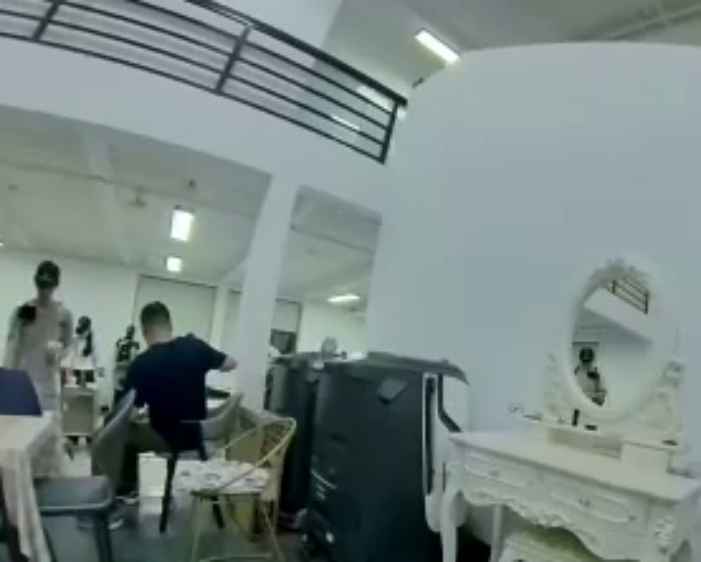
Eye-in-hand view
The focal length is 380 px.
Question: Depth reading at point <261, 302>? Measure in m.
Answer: 3.1 m

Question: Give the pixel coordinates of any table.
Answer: <578, 479>

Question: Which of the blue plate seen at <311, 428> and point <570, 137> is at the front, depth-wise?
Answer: The camera can't see the blue plate from here.

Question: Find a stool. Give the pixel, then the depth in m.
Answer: <527, 550>, 1.0 m

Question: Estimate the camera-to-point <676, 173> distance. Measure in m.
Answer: 1.2 m

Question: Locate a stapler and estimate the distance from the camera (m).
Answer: The camera can't see the stapler from here.

